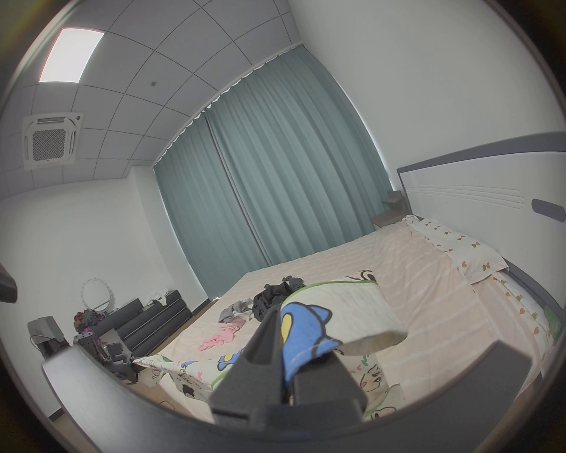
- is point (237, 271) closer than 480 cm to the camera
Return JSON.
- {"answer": true}
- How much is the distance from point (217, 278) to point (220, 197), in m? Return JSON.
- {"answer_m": 1.369}
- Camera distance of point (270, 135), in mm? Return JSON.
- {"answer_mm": 1659}
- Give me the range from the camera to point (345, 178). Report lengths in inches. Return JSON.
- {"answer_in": 61.0}
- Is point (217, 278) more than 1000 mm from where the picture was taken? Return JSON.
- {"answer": true}
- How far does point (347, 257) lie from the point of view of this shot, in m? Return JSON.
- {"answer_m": 1.109}
